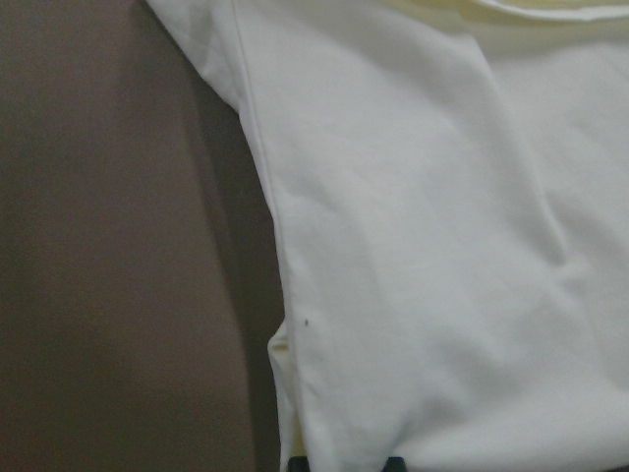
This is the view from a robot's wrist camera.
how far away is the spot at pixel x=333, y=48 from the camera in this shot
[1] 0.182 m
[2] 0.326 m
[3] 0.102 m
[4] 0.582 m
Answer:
1
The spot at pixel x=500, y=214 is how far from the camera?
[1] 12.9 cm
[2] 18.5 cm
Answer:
2
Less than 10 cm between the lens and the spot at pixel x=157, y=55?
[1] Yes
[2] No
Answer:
2
